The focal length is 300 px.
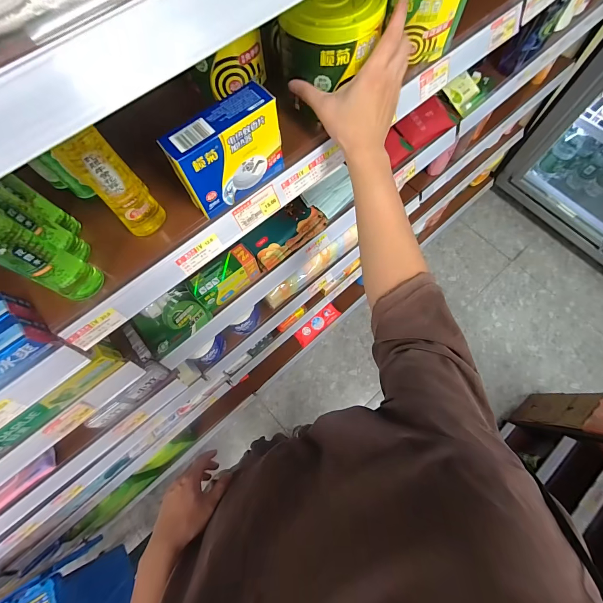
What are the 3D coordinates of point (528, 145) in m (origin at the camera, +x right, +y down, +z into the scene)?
(1.236, -0.853, 1.654)

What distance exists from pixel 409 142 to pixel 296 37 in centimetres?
42.1

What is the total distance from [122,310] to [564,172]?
246.8 cm

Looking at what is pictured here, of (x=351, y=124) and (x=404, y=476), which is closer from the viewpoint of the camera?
(x=404, y=476)

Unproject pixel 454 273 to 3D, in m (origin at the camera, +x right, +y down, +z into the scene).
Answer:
(0.944, -0.175, 1.870)

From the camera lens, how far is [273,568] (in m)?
0.30

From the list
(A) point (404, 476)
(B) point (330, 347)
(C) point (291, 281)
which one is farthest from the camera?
(B) point (330, 347)

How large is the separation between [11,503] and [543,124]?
2413mm

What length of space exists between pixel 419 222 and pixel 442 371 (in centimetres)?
127.3

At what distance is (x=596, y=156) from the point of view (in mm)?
1672

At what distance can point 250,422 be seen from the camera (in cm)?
159.5

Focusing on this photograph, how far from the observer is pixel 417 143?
0.71m

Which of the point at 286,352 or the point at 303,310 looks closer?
the point at 303,310

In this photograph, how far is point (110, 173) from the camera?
1.011 feet

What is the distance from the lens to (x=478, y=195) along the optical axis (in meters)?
2.04

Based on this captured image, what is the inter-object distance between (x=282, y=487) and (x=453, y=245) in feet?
6.45

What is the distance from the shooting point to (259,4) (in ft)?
0.76

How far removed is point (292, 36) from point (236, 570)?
2.031 feet

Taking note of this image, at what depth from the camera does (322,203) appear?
664 millimetres

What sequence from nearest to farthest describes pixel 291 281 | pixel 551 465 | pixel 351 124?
1. pixel 351 124
2. pixel 291 281
3. pixel 551 465

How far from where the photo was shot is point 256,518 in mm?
393

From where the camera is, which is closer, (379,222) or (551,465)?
(379,222)

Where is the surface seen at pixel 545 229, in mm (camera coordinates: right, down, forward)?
(1564, -463, 1947)
